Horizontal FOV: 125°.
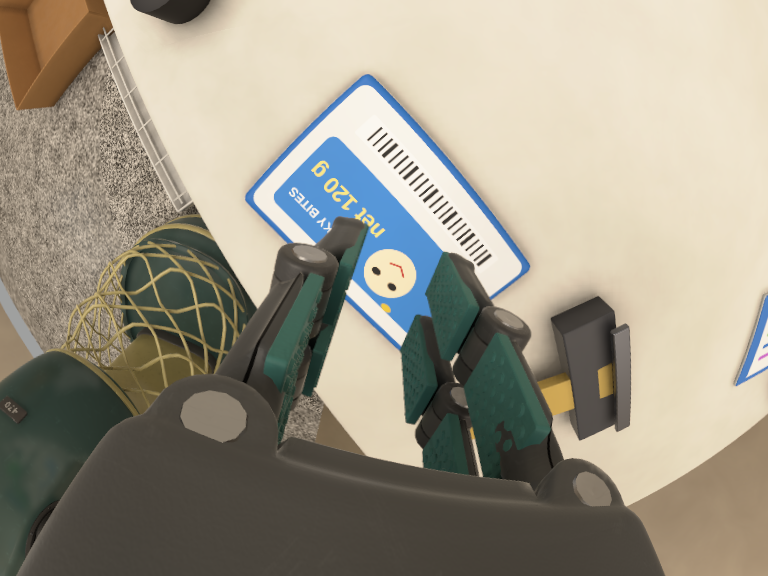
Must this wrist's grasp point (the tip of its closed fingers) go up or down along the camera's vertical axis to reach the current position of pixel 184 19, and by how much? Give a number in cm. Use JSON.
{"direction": "up", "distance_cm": 24.6}

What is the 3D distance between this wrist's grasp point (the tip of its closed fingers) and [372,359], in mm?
236

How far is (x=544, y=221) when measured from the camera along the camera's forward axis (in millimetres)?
289

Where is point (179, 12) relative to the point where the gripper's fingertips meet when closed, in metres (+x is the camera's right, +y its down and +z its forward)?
(-0.172, -0.241, 0.065)

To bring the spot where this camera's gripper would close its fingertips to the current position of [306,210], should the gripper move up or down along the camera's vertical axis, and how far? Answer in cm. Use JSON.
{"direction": "up", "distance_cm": 7.3}

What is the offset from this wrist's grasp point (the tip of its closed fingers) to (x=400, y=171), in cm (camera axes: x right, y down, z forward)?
(1.3, -10.0, 13.5)

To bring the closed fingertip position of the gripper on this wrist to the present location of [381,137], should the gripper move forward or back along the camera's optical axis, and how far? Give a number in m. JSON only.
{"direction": "forward", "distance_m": 0.124}

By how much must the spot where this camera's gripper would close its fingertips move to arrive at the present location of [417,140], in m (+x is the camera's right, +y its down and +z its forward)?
(0.025, -0.123, 0.124)

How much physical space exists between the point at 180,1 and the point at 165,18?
28 millimetres

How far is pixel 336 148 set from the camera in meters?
0.257

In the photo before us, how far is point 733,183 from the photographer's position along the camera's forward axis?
252 mm

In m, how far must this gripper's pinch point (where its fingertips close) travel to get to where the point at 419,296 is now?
0.182

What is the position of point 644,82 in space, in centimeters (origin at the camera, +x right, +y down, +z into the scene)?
(24.5, -19.3, 22.5)

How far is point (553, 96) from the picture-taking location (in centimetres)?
24.2

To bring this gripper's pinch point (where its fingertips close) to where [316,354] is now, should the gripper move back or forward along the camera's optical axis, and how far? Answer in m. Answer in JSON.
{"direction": "back", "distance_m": 0.025}

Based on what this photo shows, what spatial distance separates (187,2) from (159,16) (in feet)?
0.090

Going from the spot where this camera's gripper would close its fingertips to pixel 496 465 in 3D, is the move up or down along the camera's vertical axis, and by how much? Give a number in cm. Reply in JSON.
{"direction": "down", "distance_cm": 2.7}

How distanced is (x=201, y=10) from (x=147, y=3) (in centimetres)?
5.5

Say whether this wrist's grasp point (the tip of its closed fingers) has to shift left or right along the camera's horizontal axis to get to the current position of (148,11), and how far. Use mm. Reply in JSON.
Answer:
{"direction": "left", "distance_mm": 188}

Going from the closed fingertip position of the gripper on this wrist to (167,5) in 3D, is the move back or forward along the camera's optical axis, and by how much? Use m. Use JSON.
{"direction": "forward", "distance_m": 0.046}
